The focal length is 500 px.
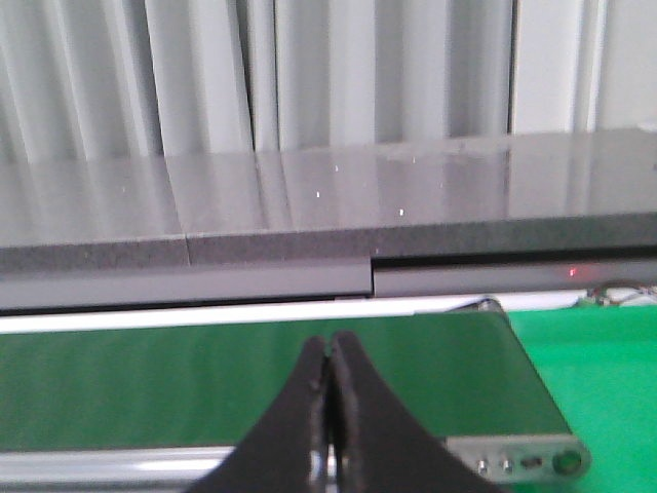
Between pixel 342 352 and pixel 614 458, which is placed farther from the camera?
pixel 614 458

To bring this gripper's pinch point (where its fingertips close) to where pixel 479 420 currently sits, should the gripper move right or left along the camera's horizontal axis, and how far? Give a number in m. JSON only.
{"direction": "right", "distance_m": 0.089}

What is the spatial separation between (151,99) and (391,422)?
1.226 metres

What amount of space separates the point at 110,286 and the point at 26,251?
0.336ft

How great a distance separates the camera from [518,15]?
1.074 meters

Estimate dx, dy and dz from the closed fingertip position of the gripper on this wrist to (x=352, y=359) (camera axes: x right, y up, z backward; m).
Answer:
(0.002, 0.008, 0.019)

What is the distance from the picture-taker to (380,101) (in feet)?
3.793

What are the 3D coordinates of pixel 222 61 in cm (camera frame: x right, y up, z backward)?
(-22.8, 38.3, -112.3)

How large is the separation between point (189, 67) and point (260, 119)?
0.191m

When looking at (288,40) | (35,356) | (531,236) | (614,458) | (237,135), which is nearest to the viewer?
(614,458)

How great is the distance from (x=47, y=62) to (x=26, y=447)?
1072 millimetres

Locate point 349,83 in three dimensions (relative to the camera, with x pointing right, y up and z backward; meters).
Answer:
(0.056, 0.346, -1.162)

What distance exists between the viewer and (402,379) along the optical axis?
346 millimetres

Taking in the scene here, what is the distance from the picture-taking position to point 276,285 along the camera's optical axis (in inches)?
24.50

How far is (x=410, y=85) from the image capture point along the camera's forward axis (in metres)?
1.149

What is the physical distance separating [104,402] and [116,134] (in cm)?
101.0

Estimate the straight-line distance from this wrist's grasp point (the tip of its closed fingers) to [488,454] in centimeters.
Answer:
21.3

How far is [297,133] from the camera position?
1185 mm

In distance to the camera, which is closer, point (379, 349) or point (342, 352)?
point (342, 352)

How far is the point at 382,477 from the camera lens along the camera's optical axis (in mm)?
63

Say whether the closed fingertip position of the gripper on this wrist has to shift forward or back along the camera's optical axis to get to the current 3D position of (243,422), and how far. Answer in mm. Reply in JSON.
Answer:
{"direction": "forward", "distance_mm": 200}

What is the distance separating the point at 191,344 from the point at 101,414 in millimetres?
88

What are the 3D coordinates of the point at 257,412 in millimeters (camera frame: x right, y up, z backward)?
(-44, -114, -325)

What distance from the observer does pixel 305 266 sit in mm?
611

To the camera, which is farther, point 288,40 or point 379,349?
point 288,40

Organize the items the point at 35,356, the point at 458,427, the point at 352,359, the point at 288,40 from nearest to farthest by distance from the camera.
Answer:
the point at 352,359
the point at 458,427
the point at 35,356
the point at 288,40

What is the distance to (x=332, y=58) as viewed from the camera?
1.132 m
